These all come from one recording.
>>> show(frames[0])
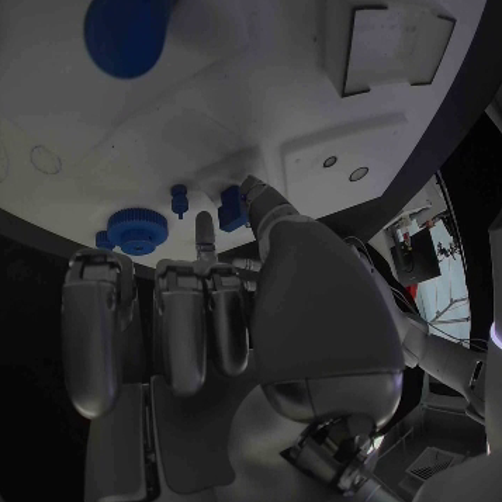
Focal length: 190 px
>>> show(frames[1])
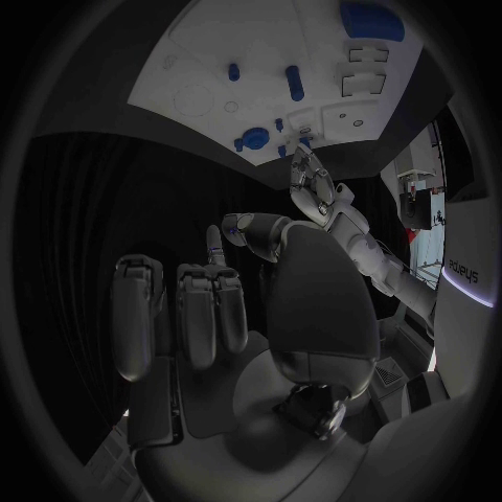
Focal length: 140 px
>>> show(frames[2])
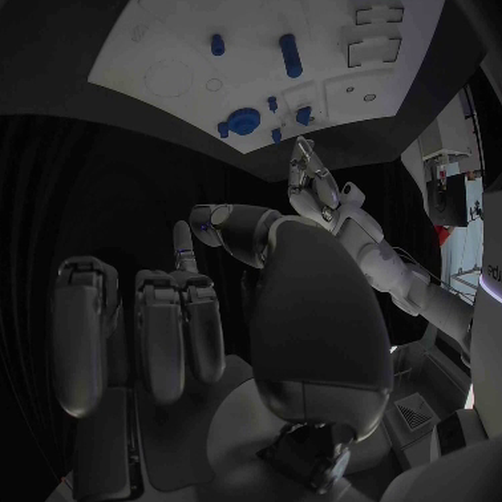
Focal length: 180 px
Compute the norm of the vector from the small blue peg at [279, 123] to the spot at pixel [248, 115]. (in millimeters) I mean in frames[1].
64 millimeters.
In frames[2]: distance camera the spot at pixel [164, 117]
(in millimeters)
240 millimeters.
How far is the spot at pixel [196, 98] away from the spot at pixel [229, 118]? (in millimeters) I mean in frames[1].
74 millimeters.
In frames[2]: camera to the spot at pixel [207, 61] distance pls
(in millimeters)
159 millimeters.
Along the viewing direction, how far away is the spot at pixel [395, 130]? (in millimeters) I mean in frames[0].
123 millimeters.
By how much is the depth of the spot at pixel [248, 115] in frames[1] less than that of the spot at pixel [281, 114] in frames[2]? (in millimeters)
89 millimeters.
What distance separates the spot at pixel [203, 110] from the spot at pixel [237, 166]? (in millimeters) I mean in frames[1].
265 millimeters.
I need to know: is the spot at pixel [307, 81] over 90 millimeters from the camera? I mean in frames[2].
Yes.
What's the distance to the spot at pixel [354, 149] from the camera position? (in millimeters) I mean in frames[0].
137 millimeters.
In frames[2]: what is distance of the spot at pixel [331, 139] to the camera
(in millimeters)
429 millimeters.
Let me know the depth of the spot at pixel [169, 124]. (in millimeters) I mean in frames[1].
192 millimeters.
